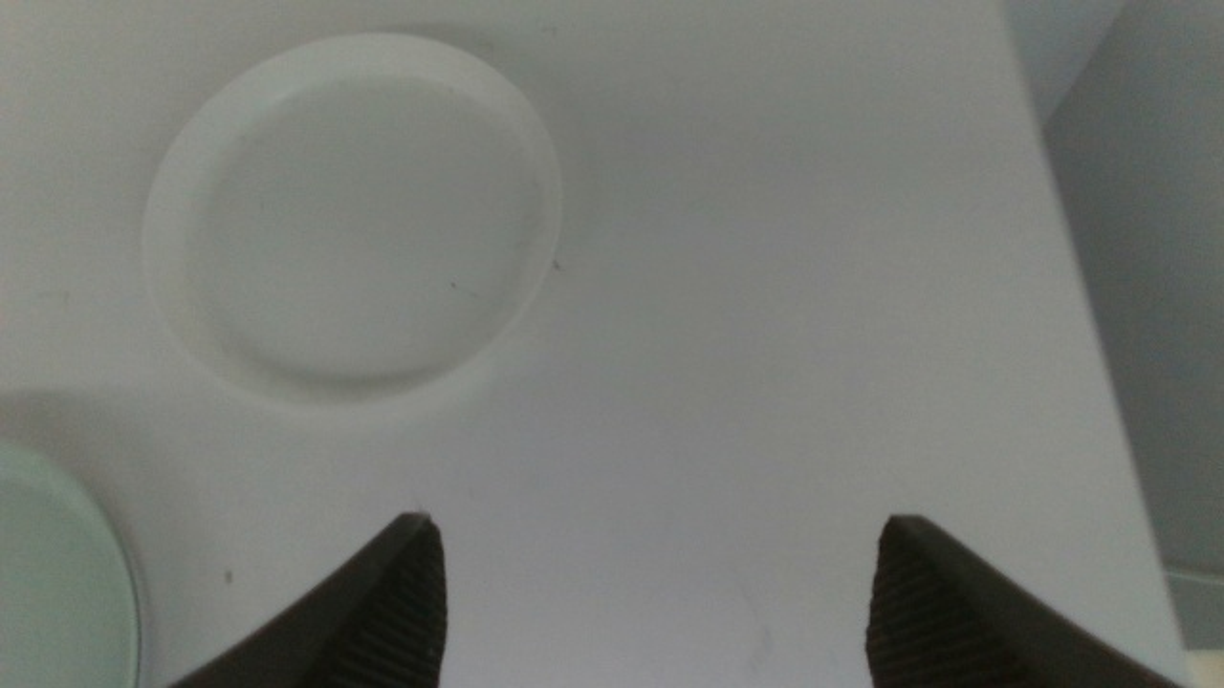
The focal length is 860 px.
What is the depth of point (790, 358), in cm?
37.0
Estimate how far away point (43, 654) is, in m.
0.355
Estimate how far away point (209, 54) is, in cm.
44.3
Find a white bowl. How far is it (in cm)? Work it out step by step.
Location: (354, 215)
Endpoints: (144, 216), (561, 216)
Apparent span = 561 - 144 = 417 px
True span ≈ 19.1 cm
Distance from the camera = focal length · true span / apparent span = 860 · 19.1 / 417 = 39.4 cm
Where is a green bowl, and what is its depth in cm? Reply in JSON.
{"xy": [58, 574], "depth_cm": 36.3}
